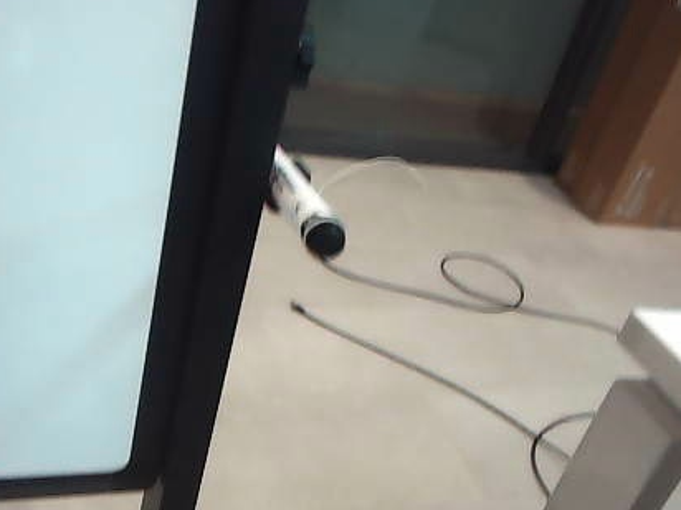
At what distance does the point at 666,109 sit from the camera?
2.689 metres

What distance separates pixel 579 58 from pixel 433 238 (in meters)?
1.012

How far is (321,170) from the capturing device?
2.673 metres

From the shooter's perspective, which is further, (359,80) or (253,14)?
(359,80)

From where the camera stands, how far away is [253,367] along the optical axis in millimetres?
1577

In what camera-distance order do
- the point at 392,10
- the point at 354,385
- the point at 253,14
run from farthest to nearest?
the point at 392,10, the point at 354,385, the point at 253,14

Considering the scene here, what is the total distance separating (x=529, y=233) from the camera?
8.643 feet

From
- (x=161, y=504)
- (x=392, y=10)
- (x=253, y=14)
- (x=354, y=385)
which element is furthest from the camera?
(x=392, y=10)

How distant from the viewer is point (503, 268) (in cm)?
233.9

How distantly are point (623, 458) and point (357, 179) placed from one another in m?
2.213

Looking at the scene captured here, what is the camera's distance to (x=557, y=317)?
214.1 cm

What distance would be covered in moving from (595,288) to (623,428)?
6.476 feet

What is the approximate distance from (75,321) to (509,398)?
1528mm

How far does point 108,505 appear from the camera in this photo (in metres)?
1.186

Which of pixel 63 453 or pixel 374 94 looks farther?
pixel 374 94

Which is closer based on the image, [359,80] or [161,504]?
[161,504]

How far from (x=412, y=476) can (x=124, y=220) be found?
121.2cm

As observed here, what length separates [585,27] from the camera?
2855 millimetres

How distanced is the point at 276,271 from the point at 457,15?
126.5 centimetres

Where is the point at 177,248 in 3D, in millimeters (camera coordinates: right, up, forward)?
(-69, 3, 314)

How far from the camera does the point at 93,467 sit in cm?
36.7

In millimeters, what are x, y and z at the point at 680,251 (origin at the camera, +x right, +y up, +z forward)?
(1222, 7, 2843)

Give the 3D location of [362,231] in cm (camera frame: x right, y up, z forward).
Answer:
(6.7, 7.0, 230.8)
